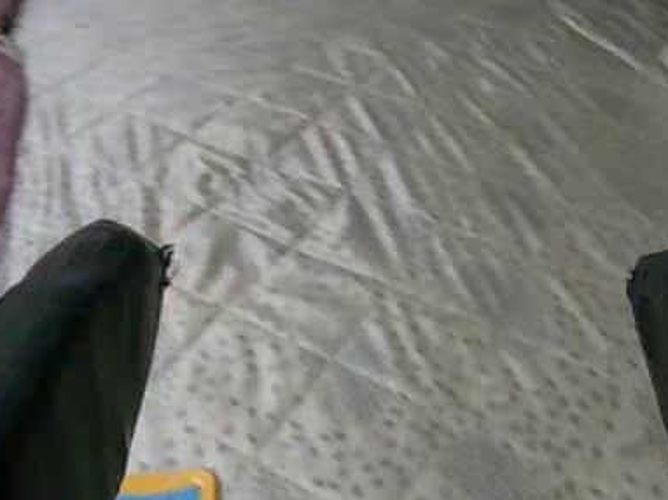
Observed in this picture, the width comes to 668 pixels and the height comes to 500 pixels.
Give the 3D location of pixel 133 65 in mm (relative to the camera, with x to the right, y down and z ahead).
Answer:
(-243, -224, 858)

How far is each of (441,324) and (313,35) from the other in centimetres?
51.8

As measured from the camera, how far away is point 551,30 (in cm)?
100.8

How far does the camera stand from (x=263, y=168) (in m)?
0.72

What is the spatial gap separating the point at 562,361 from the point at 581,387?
0.03 meters

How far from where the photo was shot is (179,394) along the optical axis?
0.52 meters

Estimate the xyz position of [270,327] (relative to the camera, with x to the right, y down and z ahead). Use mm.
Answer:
(-51, 62, 568)

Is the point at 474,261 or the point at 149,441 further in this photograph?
the point at 474,261

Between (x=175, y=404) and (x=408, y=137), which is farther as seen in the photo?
(x=408, y=137)

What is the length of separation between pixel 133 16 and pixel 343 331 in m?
0.61

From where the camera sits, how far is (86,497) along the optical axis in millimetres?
77

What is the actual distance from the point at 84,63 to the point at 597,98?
0.63 metres

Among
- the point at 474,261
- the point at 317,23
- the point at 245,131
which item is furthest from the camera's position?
the point at 317,23

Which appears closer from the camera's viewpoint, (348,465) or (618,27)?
(348,465)

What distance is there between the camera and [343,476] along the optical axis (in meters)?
0.48

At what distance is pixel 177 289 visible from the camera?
23.36 inches

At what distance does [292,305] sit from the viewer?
1.926 ft

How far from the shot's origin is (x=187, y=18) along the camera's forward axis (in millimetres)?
961

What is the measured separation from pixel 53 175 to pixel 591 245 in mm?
522

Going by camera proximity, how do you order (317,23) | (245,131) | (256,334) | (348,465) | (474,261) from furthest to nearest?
(317,23) → (245,131) → (474,261) → (256,334) → (348,465)

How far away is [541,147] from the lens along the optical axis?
0.78m

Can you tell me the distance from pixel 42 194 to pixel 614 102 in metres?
0.67

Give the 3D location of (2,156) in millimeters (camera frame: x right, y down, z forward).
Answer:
(-324, -92, 695)
